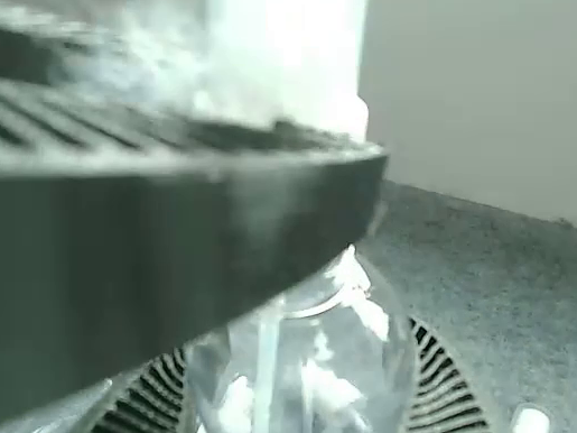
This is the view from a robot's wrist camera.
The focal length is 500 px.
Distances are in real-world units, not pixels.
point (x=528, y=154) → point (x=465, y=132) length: 5 cm.
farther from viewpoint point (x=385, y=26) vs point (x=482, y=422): Point (x=385, y=26).
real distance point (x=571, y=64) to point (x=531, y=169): 8 cm.
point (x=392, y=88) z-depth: 43 cm.
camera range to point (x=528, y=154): 40 cm.
